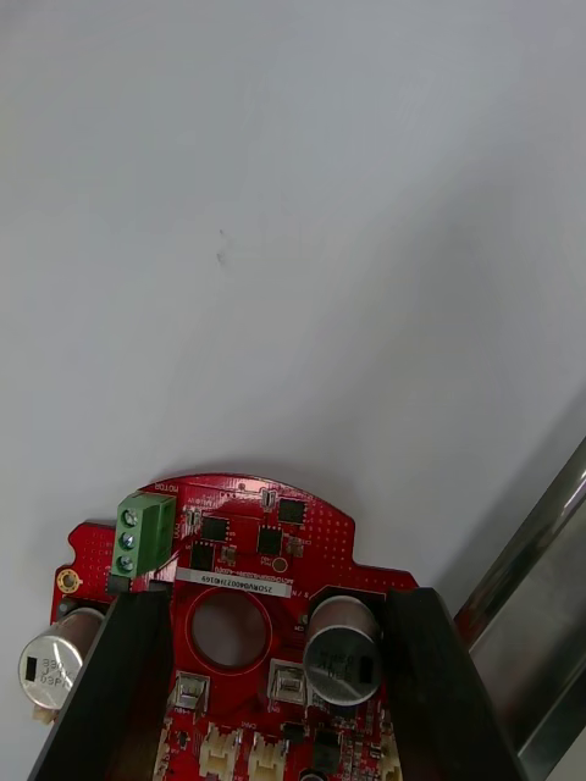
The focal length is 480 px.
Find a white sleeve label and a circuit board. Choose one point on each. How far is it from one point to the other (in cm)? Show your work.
White sleeve label: pixel (182, 574), depth ≈ 11.6 cm
Circuit board: pixel (281, 554), depth ≈ 11.6 cm
Offset across the image ≈ 2.5 cm
Depth offset = 11.6 - 11.6 = 0.0 cm
Distance = sqrt(offset across the image^2 + depth offset^2) = sqrt(2.5^2 + 0.0^2) = 2.5 cm
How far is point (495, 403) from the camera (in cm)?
13.6
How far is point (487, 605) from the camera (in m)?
0.131
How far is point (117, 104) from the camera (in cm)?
12.0
